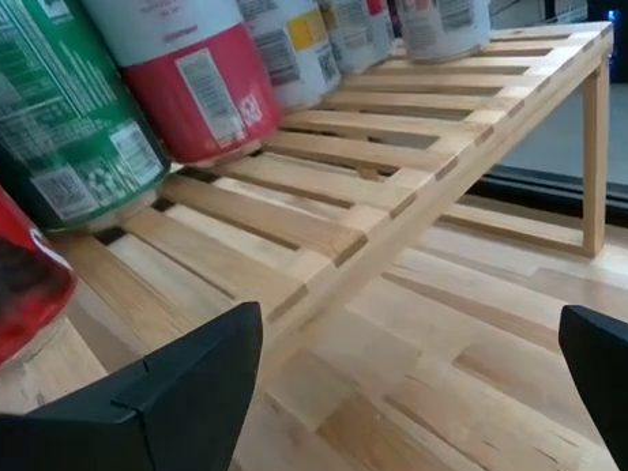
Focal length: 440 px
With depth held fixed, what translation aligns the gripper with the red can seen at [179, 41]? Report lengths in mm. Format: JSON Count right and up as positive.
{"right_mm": -99, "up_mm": 72}
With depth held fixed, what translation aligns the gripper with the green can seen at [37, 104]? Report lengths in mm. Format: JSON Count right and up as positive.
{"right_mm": -144, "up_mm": 47}
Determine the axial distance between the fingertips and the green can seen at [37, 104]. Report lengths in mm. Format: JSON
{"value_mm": 81}
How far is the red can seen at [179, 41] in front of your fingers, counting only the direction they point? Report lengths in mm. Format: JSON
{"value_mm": 115}
